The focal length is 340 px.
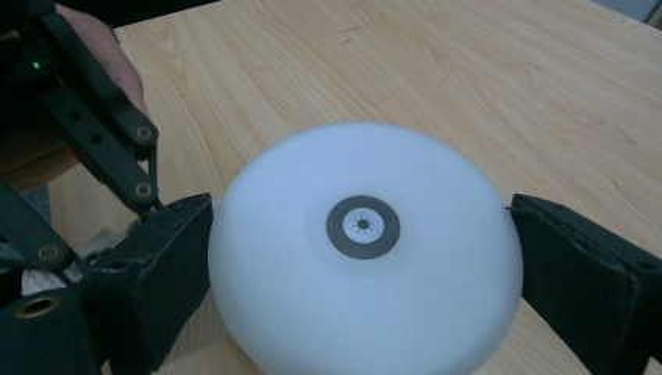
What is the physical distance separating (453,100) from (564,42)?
0.165 meters

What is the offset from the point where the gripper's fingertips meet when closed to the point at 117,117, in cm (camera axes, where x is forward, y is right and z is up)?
(1.1, -8.6, 3.4)

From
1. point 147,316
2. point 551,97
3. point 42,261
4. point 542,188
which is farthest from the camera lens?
point 551,97

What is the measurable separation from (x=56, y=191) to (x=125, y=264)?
0.255 metres

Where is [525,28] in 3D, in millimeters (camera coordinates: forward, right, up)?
(372, 217, 176)

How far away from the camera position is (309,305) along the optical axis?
7.1 cm

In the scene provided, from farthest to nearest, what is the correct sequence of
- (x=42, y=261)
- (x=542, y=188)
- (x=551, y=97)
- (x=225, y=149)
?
(x=551, y=97) → (x=225, y=149) → (x=542, y=188) → (x=42, y=261)

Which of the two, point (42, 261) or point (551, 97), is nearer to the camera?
point (42, 261)

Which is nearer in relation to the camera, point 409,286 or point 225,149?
point 409,286

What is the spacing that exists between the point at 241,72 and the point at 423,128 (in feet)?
0.612

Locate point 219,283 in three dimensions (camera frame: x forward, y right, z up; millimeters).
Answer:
(78, -25, -22)

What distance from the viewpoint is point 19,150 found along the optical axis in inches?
5.07

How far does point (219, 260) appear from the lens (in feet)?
0.257

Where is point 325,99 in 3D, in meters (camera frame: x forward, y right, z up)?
(0.307, -0.004, 0.081)

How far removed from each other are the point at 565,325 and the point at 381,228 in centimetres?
4.4

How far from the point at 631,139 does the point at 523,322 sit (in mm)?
193

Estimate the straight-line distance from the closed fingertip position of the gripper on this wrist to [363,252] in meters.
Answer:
0.037

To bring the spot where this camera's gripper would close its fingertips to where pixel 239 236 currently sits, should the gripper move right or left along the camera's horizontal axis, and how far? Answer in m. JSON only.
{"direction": "left", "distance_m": 0.030}

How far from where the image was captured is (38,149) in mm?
134

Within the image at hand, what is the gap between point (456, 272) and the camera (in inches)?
2.93

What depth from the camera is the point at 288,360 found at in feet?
0.223

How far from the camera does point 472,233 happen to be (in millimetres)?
79

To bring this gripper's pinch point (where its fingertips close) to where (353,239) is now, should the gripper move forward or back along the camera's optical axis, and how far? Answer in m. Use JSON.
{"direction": "back", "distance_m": 0.035}

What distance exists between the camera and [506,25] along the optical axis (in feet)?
1.237

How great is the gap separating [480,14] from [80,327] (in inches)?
18.10

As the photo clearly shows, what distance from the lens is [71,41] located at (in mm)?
116

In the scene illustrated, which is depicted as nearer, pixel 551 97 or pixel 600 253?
pixel 600 253
